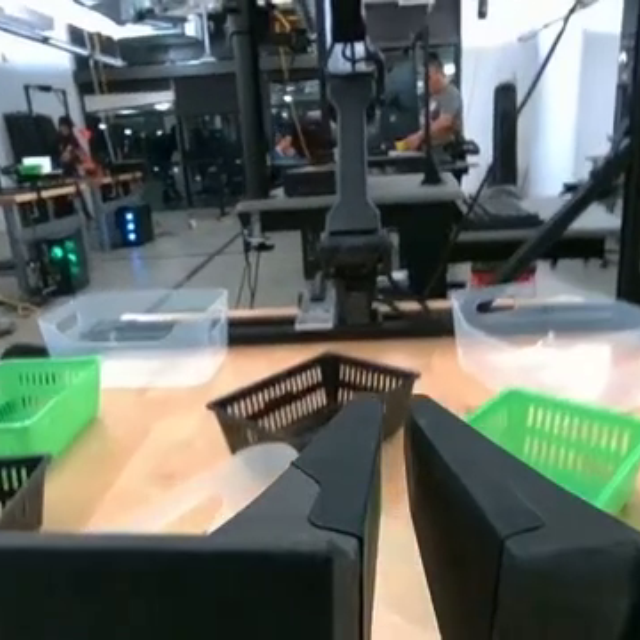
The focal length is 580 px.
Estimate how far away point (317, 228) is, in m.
1.117
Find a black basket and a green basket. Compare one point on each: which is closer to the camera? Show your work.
Black basket: at (283, 408), depth ≈ 53.1 cm
Green basket: at (584, 443), depth ≈ 42.1 cm
Comparison: 42.1 < 53.1
Closer: green basket
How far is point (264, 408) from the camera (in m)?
0.513
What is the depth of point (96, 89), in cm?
447.9
